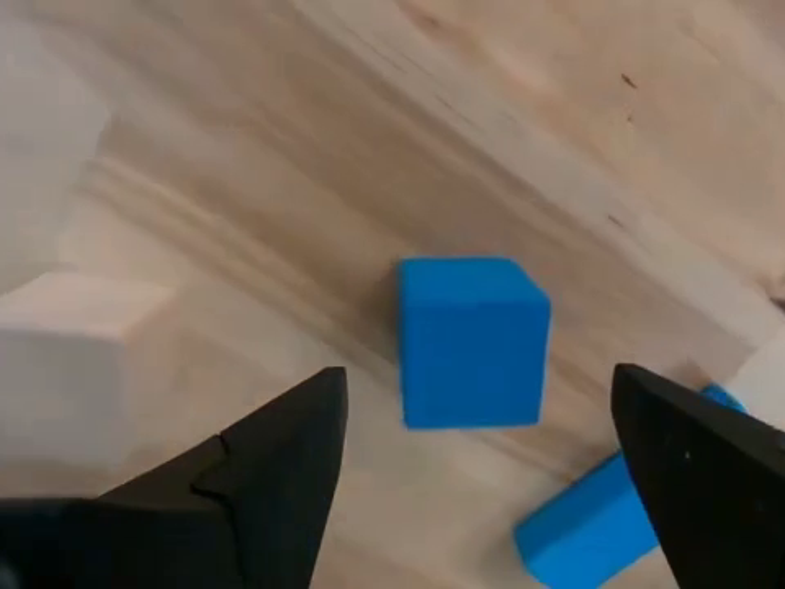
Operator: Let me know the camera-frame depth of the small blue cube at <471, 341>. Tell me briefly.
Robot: Roughly 11 centimetres from the viewpoint.
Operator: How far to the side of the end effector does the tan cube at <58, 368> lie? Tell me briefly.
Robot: 8 centimetres to the left, more or less.
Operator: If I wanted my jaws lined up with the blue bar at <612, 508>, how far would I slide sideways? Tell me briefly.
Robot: About 4 centimetres to the right, I think.
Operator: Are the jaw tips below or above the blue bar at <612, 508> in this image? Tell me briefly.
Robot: In the image, the jaw tips are above the blue bar at <612, 508>.
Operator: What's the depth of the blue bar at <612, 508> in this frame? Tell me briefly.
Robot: Approximately 15 centimetres.
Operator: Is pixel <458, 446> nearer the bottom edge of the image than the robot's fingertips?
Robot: Yes.
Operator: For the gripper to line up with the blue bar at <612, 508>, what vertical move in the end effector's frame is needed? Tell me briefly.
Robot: A correction of 5 centimetres down.
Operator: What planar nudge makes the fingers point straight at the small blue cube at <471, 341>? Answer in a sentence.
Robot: You'd go 0 centimetres to the left and 1 centimetre up.
